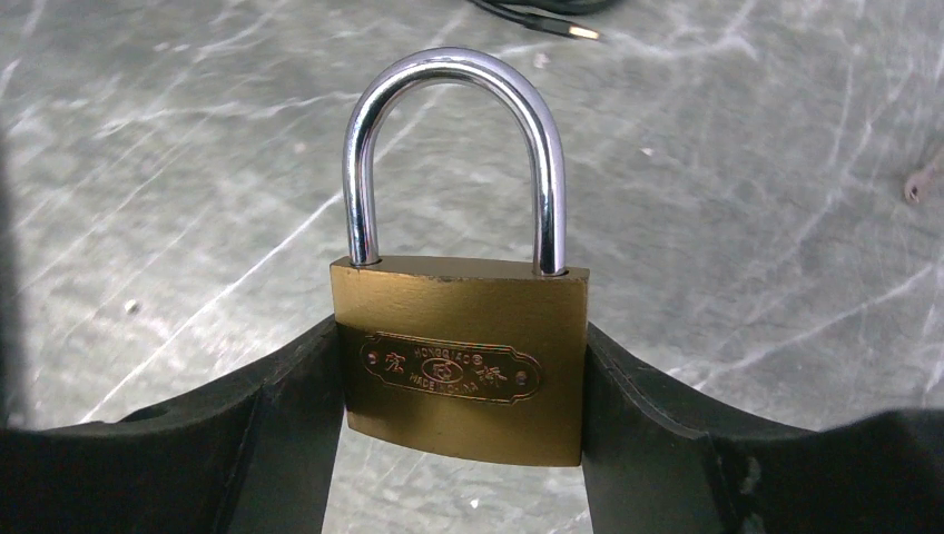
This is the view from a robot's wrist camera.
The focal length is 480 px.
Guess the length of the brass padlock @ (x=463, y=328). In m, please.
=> Roughly 0.099 meters.
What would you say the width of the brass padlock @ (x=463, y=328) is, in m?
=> I'd put it at 0.055 meters.
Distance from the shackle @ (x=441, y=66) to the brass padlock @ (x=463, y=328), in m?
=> 0.061 meters or so.
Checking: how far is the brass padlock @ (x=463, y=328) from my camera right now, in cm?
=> Roughly 11.4 centimeters from the viewpoint.
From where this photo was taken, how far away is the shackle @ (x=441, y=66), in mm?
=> Approximately 112 millimeters.
